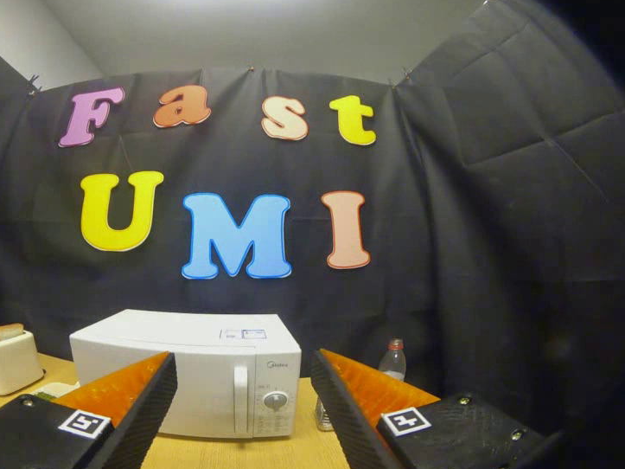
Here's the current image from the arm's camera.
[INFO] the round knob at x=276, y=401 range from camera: 374 millimeters.
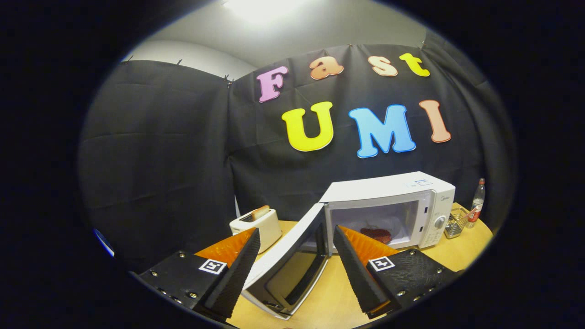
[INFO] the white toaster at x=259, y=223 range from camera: 508 millimeters.
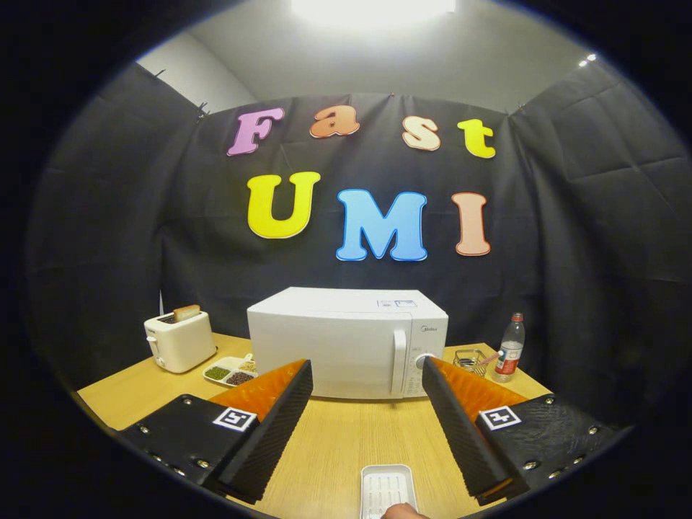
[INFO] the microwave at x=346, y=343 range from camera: 417 millimeters.
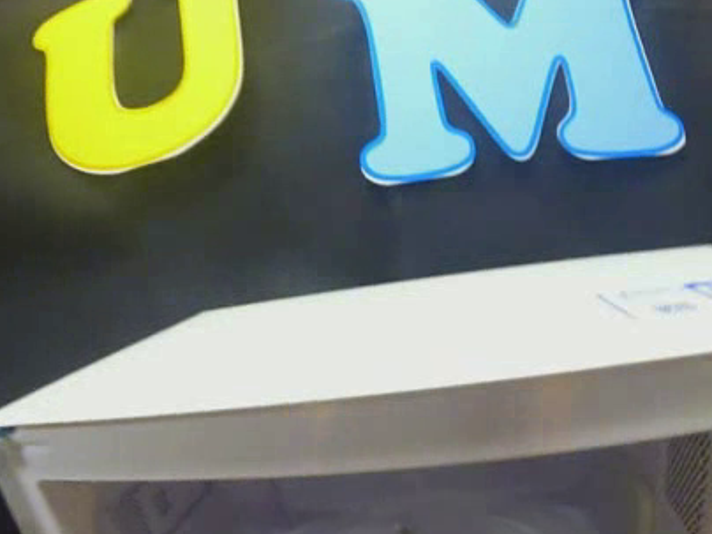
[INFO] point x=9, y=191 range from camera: 647 millimeters.
